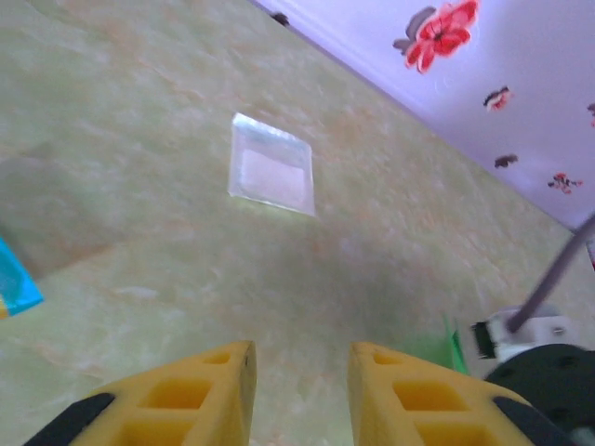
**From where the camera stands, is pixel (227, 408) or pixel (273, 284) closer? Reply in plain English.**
In the comparison between pixel (227, 408) and pixel (273, 284), the closer to the camera is pixel (227, 408).

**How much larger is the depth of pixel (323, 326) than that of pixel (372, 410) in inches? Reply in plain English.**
The depth gap between pixel (372, 410) and the farther pixel (323, 326) is 11 inches.

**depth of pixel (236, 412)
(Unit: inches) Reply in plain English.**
Pixel (236, 412) lies at roughly 3 inches from the camera.

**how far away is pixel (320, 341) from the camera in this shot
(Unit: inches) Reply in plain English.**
The distance from the camera to pixel (320, 341) is 13 inches.

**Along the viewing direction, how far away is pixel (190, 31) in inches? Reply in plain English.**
The camera's distance to pixel (190, 31) comes out to 16 inches.

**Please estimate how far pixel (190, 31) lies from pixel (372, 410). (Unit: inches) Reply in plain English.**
Straight-line distance, pixel (190, 31) to pixel (372, 410): 18 inches.

